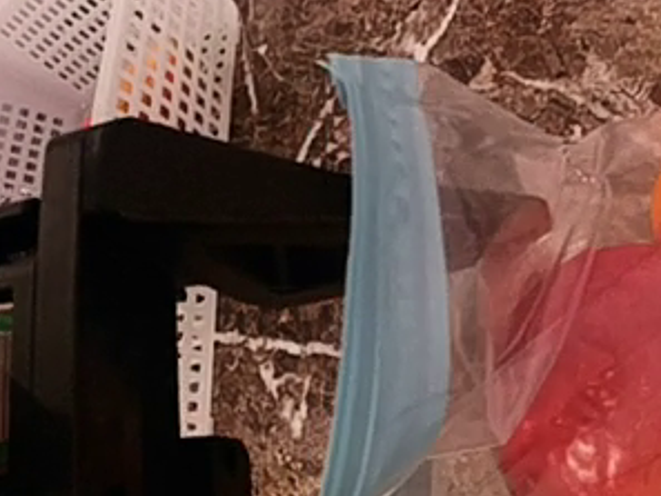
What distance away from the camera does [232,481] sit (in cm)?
15.8

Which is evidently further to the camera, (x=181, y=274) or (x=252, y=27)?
(x=252, y=27)

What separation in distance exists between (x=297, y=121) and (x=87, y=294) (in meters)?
0.28

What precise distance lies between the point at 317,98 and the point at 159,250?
0.843ft

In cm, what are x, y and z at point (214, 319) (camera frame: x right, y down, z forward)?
(-5.9, 3.7, 38.7)

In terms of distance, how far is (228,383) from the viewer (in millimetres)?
369

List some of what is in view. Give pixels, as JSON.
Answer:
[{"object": "zip-top bag", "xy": [648, 390]}]

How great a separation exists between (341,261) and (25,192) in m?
0.43

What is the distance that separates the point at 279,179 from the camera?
0.13m

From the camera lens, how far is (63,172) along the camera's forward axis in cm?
12.6

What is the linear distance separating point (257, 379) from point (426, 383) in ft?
0.90

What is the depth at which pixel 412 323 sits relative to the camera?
9.2cm

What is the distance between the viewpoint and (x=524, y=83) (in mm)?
294

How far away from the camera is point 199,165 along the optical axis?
12.6 centimetres

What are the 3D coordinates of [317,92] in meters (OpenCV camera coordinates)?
(-0.007, -0.079, 0.381)

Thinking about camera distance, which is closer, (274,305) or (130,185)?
(130,185)

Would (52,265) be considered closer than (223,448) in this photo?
Yes

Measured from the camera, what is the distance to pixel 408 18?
1.148ft
